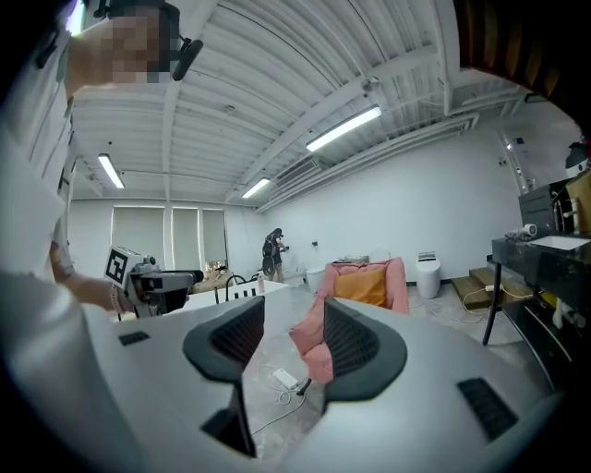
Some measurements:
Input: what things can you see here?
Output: gripper jaws, a pink armchair with an orange cushion, a white toilet, a black table, a white table, ceiling lights, a cable on the floor and people.
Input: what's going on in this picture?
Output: it's a fisheye view past a pair of dark gripper jaws into a big white room with furniture, a toilet and people wearing or holding equipment.
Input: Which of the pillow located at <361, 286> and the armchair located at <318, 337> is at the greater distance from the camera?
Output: The pillow
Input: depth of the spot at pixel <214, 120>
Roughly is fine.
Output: About 1.5 m
